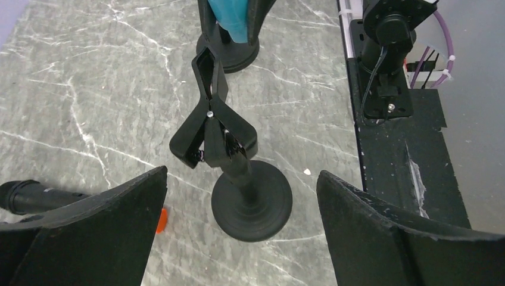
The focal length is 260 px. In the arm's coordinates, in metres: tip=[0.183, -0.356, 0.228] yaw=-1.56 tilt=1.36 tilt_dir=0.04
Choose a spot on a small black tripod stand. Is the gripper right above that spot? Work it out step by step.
Small black tripod stand: pixel (251, 192)
Where the gripper would land: (267, 229)
Offset right in the image ≈ -0.016 m
Offset up in the image ≈ 0.039 m
Image right, in the arm's axes = (cos(yaw), sin(yaw)) = (cos(-1.56), sin(-1.56)) = (0.011, -1.000)
Image up, in the arm's axes = (-sin(yaw), cos(yaw)) = (1.000, 0.011)
Move = offset right × image right + offset up × image up = -0.016 × (0.011, -1.000) + 0.039 × (1.000, 0.011) = (0.039, 0.016) m
Goal = tip + move = (0.183, -0.356) + (0.039, 0.016) = (0.222, -0.340) m
Distance to move = √(0.039² + 0.016²) = 0.042 m
Lined up (within 0.02 m)? 0.042 ≥ 0.02, so no
